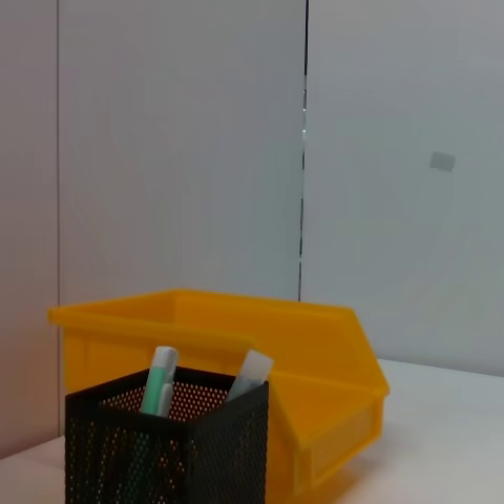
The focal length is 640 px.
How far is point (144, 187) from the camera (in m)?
0.640
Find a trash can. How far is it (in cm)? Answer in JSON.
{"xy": [316, 368], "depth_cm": 52.2}
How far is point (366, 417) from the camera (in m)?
0.475
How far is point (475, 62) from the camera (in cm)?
79.7
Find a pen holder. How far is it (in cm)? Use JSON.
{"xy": [169, 441], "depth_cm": 27.8}
